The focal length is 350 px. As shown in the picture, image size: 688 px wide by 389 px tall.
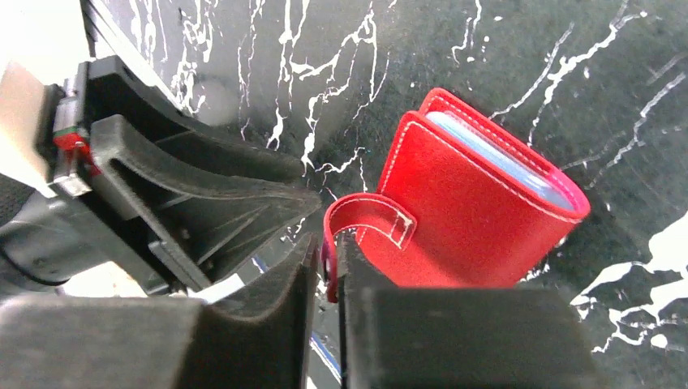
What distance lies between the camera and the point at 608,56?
10.9 cm

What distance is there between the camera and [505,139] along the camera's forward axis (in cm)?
13.6

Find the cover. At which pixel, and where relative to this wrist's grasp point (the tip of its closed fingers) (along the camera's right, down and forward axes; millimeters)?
(470, 211), offset (56, -13, -16)

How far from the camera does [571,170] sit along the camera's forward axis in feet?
0.41

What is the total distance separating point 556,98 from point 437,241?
0.230ft

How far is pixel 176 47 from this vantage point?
0.33 meters

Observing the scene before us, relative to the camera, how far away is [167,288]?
17.5 centimetres

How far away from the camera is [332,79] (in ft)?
0.65

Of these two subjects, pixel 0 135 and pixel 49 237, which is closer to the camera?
pixel 0 135

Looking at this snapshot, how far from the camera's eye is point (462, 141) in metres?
0.13

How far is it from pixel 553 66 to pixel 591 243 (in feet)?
0.21

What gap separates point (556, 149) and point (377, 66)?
0.293 ft

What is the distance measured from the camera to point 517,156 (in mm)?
133

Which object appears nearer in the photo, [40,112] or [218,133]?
[40,112]

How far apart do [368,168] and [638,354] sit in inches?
6.73

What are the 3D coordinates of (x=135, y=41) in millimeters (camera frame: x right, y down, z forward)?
(-238, -178, 397)

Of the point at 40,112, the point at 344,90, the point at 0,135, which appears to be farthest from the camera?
the point at 344,90

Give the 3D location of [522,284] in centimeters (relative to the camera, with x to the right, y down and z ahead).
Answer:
(7.8, 3.8, 15.3)
